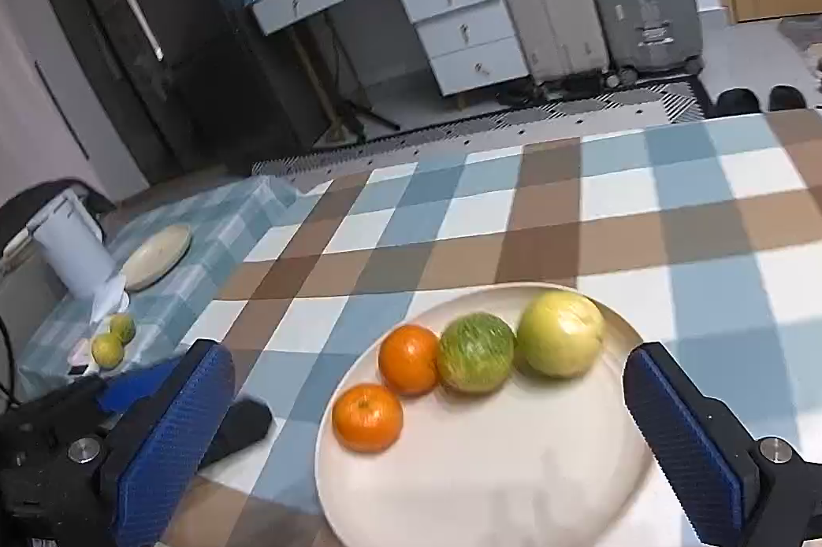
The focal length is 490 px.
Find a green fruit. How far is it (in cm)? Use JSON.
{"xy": [476, 352], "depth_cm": 25.8}
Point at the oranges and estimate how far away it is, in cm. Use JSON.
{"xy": [368, 417], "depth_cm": 25.8}
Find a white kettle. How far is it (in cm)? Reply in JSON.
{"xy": [72, 254], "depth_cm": 89.0}
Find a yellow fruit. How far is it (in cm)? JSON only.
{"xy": [561, 333], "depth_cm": 24.4}
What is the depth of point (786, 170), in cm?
32.3
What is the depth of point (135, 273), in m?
0.83
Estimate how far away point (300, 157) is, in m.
2.18
